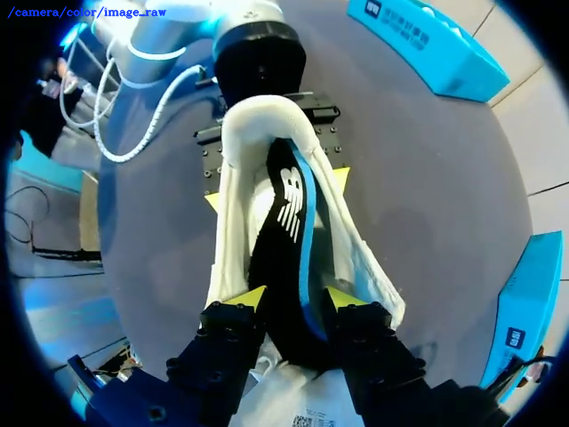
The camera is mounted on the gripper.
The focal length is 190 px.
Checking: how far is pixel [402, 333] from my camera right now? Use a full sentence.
From the viewpoint of this photo, pixel [402, 333] is 17.1 cm away.
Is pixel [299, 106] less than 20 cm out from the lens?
yes
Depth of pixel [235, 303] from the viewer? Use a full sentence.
The camera sees pixel [235, 303] at a depth of 8.6 cm.
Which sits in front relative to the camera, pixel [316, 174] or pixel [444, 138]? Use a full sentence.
In the depth comparison of pixel [316, 174] and pixel [444, 138], the closer one is pixel [316, 174].
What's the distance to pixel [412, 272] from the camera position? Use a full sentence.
As far as I can tell, pixel [412, 272] is 18.1 cm from the camera.
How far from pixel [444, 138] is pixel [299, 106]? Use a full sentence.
The real-world distance between pixel [299, 106] and pixel [444, 138] is approximately 23.9 cm.
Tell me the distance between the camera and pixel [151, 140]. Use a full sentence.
Pixel [151, 140] has a depth from the camera of 19.5 cm.
